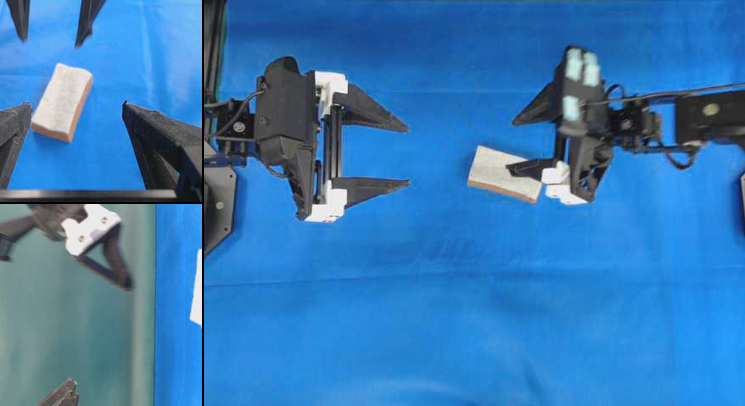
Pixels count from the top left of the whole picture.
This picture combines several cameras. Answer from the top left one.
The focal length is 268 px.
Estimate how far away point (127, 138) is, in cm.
36.3
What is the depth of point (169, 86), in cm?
40.0
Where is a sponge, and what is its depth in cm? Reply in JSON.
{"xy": [62, 101], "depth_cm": 36.4}
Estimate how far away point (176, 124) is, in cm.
11.5
